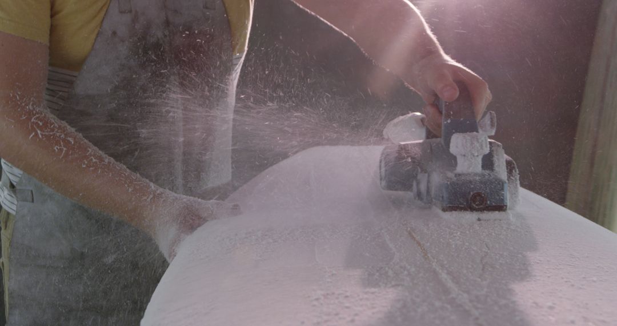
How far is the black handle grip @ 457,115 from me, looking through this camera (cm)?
Approx. 87.6 cm

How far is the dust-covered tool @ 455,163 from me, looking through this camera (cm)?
Approx. 85.9 cm

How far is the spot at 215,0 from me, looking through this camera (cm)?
Approx. 105.0 cm

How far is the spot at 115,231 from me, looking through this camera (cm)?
Approx. 106.2 cm

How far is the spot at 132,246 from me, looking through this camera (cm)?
Approx. 108.4 cm

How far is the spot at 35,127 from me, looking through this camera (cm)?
Approx. 83.1 cm

